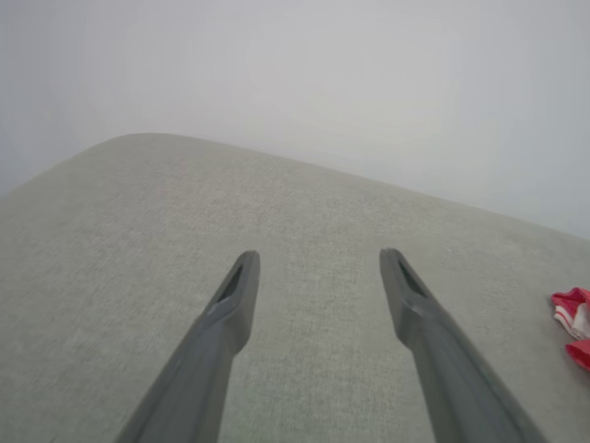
What's the distance from my viewpoint to the point at (151, 245) (inches)?
Answer: 10.2
What's the distance from my viewpoint to the point at (546, 22) (inches)?
Answer: 16.7
What's the distance from my viewpoint to the point at (109, 341) (inches)?
Answer: 7.5
What's the distance from my viewpoint to the point at (141, 129) (inches)?
Answer: 24.6
